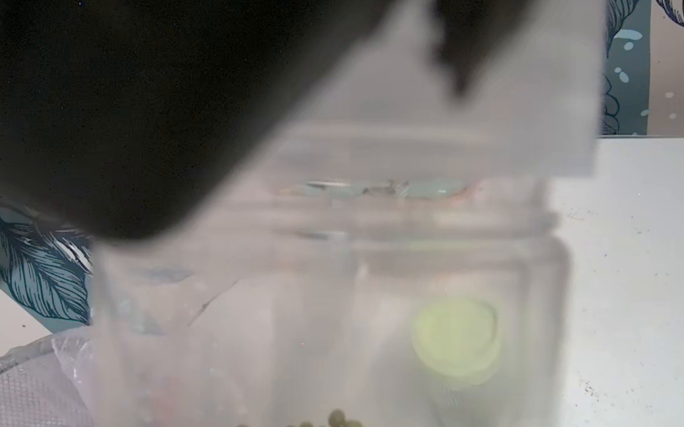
How much is the distance from the point at 67,371 to the point at 679,69? Report lengths in millimetres. Roughly is fine. Answer: 742
Give me the range from the camera to the point at 54,419. Report lengths in millimetres. Roughly is fine. Answer: 269
Could you tell me how far apart the point at 652,340 and the point at 597,322 really are? Report lengths in millimetres. Roughly is fine. Answer: 43
I'd like to know the distance between the point at 656,133 and the point at 642,226. Report lengths in millimetres. Roughly is fine. Answer: 239
Quick one: the point at 67,371 nearer the lens than the point at 597,322? Reply YES or NO. Answer: YES.
The point at 642,226 is how far from the camera? Report lengths in millimetres. Roughly is fine. Answer: 488
